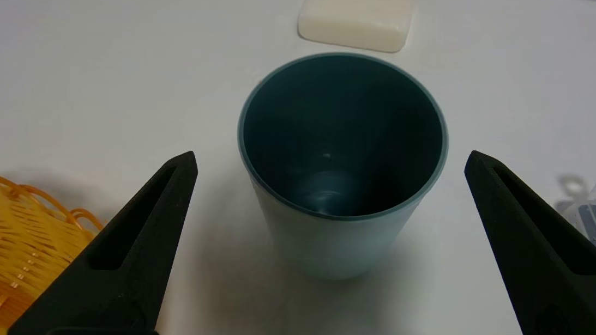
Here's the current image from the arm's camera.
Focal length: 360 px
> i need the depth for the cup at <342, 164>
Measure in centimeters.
It's roughly 20.6 centimeters from the lens.
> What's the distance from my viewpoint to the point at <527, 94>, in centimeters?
26.9 centimeters or so.
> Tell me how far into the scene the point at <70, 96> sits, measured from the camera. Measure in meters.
It's about 0.290 meters away.
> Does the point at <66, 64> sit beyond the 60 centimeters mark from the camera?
nope
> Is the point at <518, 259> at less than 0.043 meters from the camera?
nope
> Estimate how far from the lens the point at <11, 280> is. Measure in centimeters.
Roughly 19.7 centimeters from the viewpoint.
